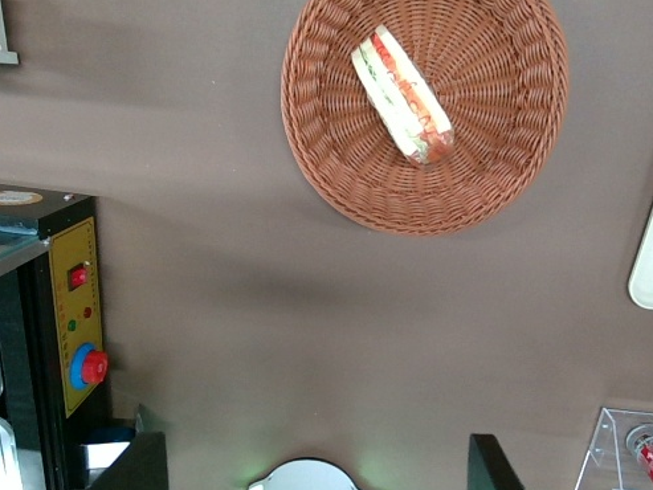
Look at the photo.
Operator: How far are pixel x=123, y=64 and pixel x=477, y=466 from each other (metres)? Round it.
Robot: 0.61m
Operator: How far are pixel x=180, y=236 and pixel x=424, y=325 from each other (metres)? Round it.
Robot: 0.33m
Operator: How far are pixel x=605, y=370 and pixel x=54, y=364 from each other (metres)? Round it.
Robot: 0.69m
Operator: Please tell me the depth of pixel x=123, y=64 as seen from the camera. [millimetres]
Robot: 607mm
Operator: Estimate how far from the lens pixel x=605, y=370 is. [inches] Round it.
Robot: 26in
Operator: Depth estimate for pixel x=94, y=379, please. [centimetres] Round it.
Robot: 65cm
